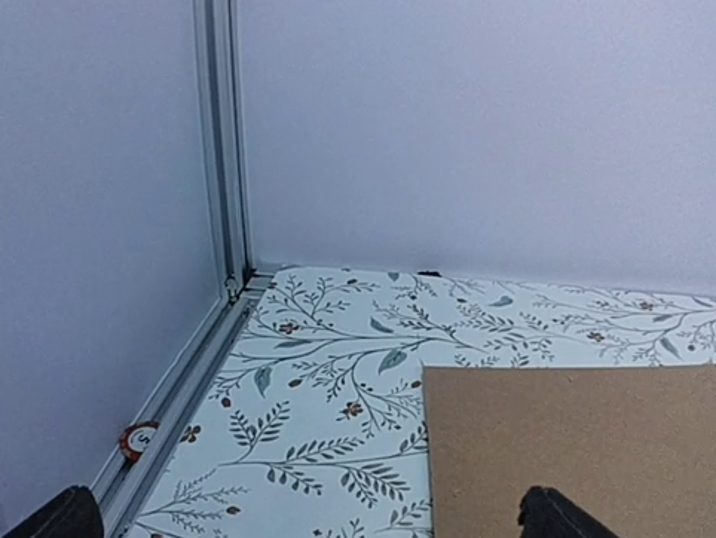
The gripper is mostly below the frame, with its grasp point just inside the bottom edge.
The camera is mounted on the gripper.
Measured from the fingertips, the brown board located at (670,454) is 292 millimeters away.
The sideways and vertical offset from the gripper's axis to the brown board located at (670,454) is 234 millimeters to the right and 131 millimeters down.
